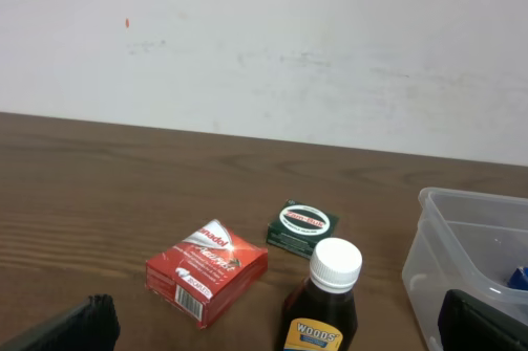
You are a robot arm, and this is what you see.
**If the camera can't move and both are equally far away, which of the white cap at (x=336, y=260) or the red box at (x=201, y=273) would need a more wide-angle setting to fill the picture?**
the red box

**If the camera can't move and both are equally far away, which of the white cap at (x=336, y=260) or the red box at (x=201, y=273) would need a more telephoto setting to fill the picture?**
the white cap

